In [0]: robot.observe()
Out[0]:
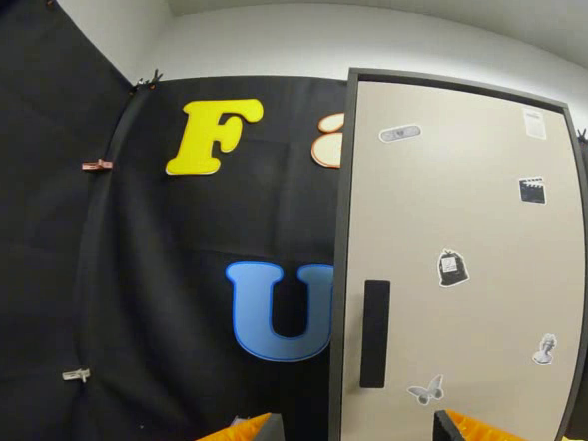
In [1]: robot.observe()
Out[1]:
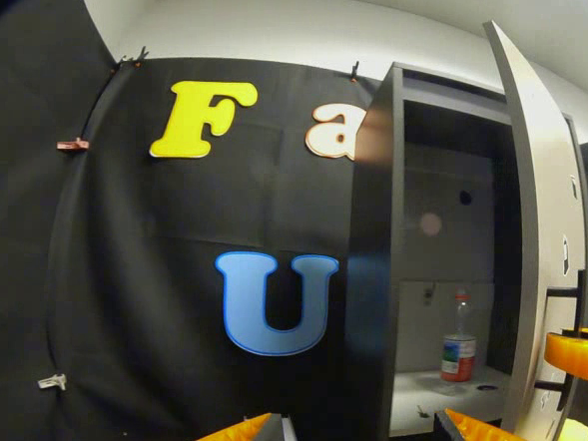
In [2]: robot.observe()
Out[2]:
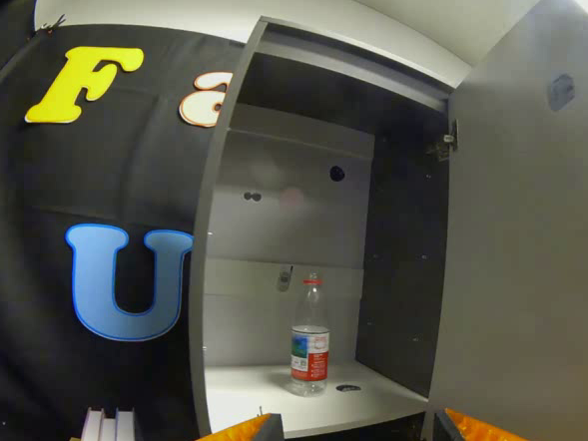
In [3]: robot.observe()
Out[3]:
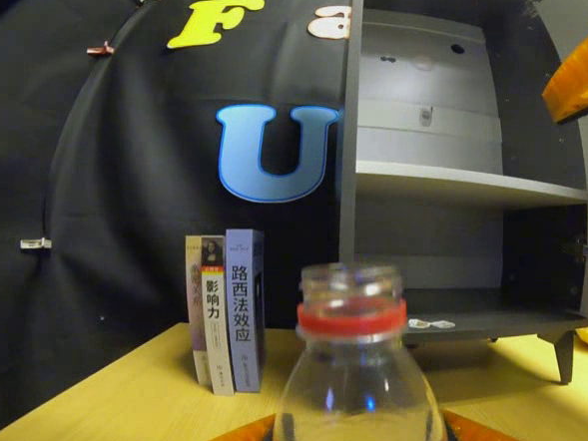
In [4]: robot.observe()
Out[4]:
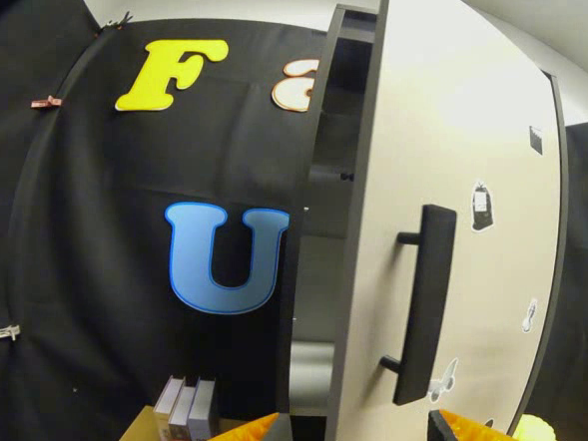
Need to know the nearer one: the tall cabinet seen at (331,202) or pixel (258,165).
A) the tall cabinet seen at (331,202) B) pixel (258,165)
A
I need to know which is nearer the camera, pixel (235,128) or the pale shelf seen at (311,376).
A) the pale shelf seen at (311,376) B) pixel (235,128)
A
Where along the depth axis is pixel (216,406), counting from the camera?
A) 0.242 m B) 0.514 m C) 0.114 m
B
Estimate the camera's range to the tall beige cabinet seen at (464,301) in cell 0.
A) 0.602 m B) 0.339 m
B
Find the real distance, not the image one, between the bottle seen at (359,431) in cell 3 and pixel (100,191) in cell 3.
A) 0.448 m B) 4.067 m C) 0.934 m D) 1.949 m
C
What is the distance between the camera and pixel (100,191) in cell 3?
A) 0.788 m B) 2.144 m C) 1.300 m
A
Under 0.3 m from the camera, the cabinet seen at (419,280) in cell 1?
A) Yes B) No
B
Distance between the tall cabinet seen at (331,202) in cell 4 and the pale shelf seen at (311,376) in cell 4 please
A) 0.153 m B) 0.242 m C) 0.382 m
C
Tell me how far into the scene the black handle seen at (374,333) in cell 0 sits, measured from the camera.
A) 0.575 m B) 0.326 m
B
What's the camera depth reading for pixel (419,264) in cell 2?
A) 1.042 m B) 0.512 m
B
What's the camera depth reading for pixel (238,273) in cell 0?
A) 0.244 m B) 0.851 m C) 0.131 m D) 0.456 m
B
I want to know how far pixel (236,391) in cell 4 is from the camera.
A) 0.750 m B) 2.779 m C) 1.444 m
A
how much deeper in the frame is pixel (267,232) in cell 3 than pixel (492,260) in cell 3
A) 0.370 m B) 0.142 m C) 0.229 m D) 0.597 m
C
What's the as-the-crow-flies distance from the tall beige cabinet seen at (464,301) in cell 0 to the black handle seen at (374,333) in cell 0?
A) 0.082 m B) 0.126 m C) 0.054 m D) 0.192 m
B
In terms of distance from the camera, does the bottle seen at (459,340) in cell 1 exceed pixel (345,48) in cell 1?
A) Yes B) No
B
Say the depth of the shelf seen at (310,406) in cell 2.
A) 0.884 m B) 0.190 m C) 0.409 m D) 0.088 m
C
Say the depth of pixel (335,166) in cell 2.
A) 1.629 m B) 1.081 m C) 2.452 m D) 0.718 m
D
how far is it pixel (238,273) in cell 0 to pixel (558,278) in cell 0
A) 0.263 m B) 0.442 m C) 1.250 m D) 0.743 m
D
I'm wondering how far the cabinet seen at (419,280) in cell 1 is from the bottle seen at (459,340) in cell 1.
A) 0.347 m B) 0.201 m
B
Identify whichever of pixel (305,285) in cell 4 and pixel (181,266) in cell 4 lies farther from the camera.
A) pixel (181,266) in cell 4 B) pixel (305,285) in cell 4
A
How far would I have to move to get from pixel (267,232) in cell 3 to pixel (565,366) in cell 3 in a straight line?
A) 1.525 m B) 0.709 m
B
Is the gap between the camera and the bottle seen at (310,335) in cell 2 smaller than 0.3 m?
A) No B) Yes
A
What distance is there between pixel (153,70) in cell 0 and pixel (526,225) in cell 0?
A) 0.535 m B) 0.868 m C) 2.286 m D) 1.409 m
D
